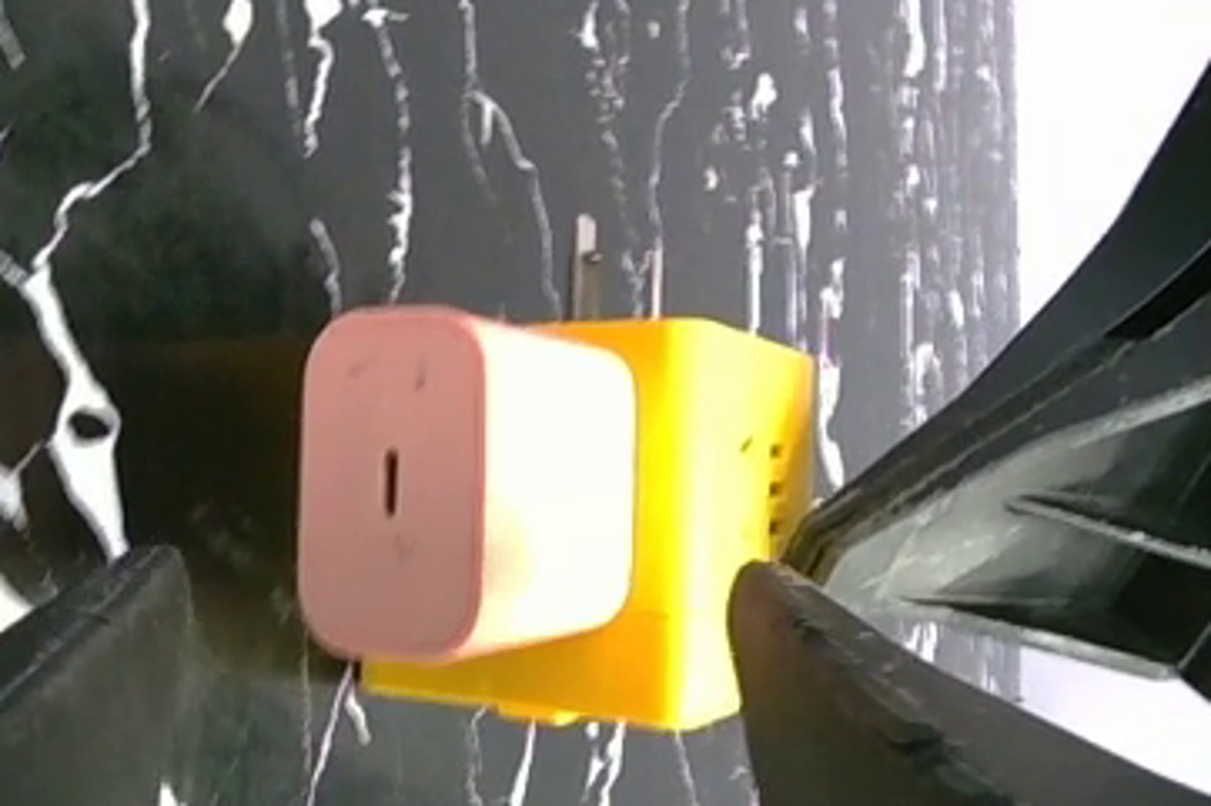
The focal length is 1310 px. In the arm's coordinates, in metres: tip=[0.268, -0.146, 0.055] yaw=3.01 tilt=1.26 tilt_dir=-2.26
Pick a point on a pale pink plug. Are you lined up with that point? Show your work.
Pale pink plug: at (466, 439)
Where the gripper would land, going straight down: (413, 600)
Error right in the picture ≈ 0.004 m
Error up in the picture ≈ 0.019 m
Picture right, in the arm's axes = (cos(yaw), sin(yaw)) = (cos(3.01), sin(3.01)) = (-0.991, 0.131)
Picture up, in the arm's axes = (-sin(yaw), cos(yaw)) = (-0.131, -0.991)
Move = error right * picture right + error up * picture up = 0.004 * (-0.991, 0.131) + 0.019 * (-0.131, -0.991) = (-0.006, -0.018) m
New position = tip + move = (0.268, -0.146) + (-0.006, -0.018) = (0.262, -0.164) m
Distance to move = sqrt((-0.006)^2 + (-0.018)^2) = 0.019 m
Lined up (within 0.02 m)? 0.019 < 0.02, so yes
